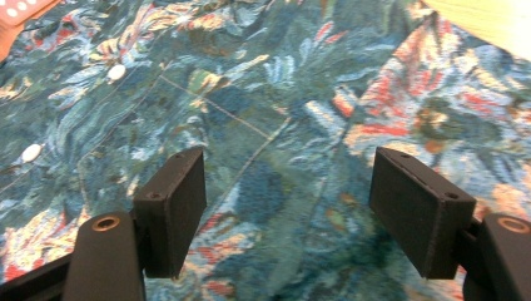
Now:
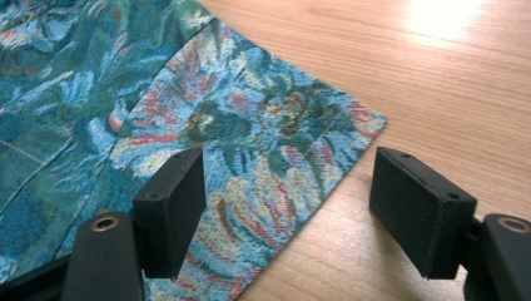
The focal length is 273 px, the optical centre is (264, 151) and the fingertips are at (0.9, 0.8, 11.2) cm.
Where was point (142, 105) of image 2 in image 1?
[373, 93]
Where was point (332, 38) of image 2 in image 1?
out of view
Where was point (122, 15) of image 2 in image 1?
[328, 3]
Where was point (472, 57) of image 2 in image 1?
out of view
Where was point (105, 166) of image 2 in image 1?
[339, 150]
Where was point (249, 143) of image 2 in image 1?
[506, 149]
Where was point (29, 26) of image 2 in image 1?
[223, 12]
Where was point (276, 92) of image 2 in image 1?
[527, 96]
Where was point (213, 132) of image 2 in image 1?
[453, 131]
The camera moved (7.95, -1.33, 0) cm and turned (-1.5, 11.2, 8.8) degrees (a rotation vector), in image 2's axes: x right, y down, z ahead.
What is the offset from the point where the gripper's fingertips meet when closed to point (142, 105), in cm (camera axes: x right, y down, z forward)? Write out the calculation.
Match in image 1: (373, 93)
Lens distortion: small
Corrected for the turn = (373, 93) rotated by (1.5, -11.2, -8.8) degrees = (306, 77)
Disparity in x = 306 - 142 = 164 px
Pixels from centre = 306 - 264 = 42 px
Depth = (focal length × move right - pixels from centre × move ahead) / disparity = (273 × 7.95 - 42 × 0) / 164 = (2170.35 - 0) / 164 = 2170.35 / 164 = 13.2 cm
Right of the camera = (x - centre x) × depth / focal length = (142 - 264) × 13.2 / 273 = -5.9 cm
Down from the camera = (y - centre y) × depth / focal length = (105 - 151) × 13.2 / 273 = -2.2 cm
From the fingertips = (right, down, depth) - fingertips = (-5.9, -2.2, 13.2) - (0.9, 0.8, 11.2) = (-6.8, -3.0, 2.0) cm
Would the fingertips close on that exact spot? no
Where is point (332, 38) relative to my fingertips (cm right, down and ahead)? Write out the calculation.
Match in image 1: out of view, so can't triangulate
Depth by eye ≈ 15.0 cm
Right of the camera = (x - centre x) × depth / focal length = (332 - 264) × 15.0 / 273 = 3.7 cm
Down from the camera = (y - centre y) × depth / focal length = (38 - 151) × 15.0 / 273 = -6.2 cm
From the fingertips = (right, down, depth) - fingertips = (3.7, -6.2, 15.0) - (0.9, 0.8, 11.2) = (2.8, -7.0, 3.8) cm
Would the fingertips close on that exact spot? no
